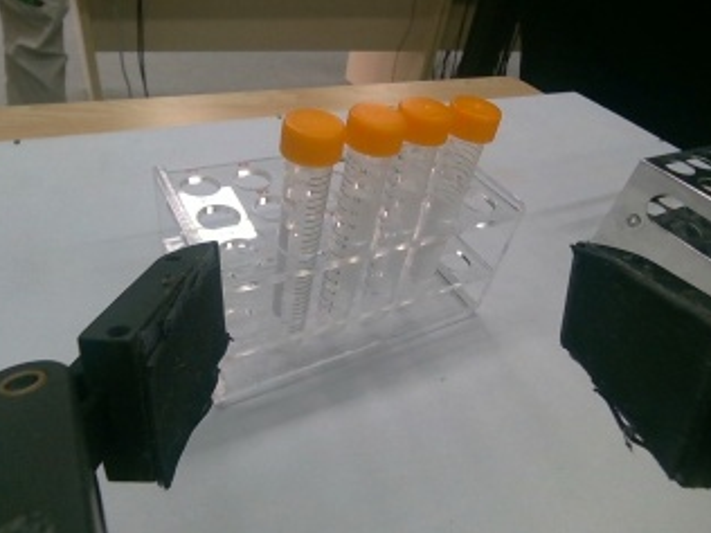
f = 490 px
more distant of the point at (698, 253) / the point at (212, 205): point at (698, 253)
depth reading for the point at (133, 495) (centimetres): 18
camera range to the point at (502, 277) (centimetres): 31
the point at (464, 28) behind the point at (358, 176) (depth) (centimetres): 161
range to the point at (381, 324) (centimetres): 26
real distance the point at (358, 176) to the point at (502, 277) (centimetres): 17
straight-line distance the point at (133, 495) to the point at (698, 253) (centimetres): 32
